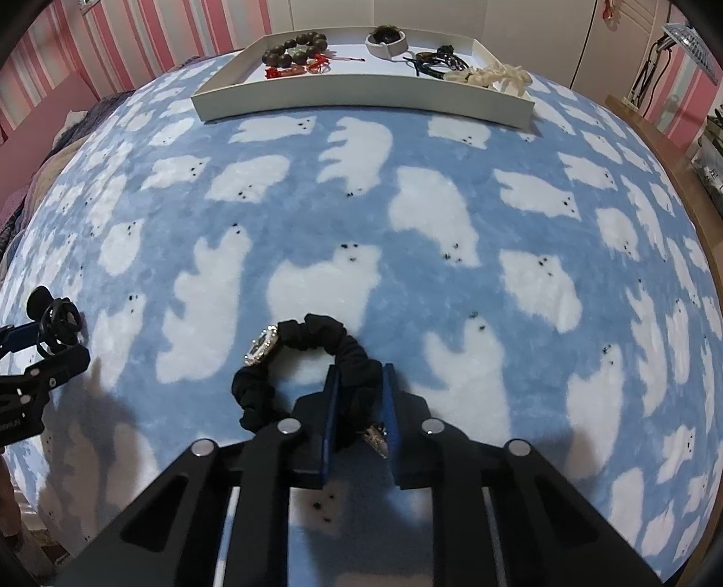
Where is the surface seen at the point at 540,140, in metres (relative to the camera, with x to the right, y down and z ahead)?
(0.172, -0.148, 0.206)

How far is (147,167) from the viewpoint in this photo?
7.86 inches

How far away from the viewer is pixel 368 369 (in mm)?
114

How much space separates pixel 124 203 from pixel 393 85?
25.8 cm

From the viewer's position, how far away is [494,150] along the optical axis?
194 mm

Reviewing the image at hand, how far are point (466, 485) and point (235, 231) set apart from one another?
0.169 meters

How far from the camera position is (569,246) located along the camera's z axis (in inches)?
6.06

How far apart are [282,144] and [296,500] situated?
231 millimetres

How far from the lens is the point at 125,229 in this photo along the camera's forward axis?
168mm

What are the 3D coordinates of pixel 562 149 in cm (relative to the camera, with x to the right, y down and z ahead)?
(19.7, -14.2, 20.2)

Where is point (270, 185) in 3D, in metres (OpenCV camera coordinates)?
(-0.060, -0.072, 0.175)

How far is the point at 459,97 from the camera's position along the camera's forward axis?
0.194 metres

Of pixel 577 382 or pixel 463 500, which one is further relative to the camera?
pixel 577 382

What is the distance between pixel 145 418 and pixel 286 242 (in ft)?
0.426

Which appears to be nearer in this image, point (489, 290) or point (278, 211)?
point (489, 290)

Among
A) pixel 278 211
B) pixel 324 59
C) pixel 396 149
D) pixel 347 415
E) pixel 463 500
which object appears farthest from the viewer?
pixel 324 59

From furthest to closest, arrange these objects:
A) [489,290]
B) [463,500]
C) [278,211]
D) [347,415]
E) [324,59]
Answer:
1. [324,59]
2. [278,211]
3. [489,290]
4. [347,415]
5. [463,500]

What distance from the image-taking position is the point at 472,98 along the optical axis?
0.193 metres

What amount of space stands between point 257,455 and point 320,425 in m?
0.023

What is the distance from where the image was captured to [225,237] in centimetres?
15.7

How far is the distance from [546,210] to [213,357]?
22.9 cm

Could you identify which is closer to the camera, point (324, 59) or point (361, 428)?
point (361, 428)

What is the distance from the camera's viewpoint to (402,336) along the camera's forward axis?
13.1cm
